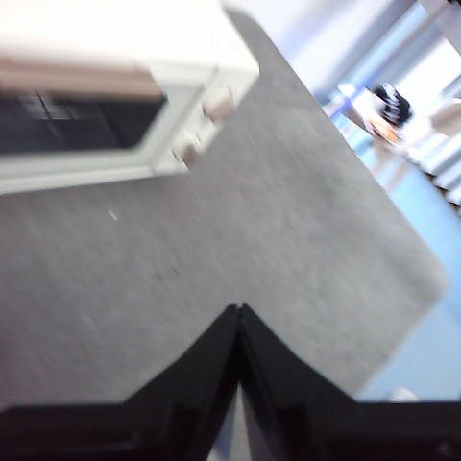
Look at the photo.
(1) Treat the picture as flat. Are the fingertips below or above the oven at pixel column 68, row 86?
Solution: In the picture, the fingertips are below the oven at pixel column 68, row 86.
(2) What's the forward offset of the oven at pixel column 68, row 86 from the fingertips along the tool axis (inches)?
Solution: 9.1 in in the pointing direction.
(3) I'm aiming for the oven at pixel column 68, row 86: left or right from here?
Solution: From what I can see, left.
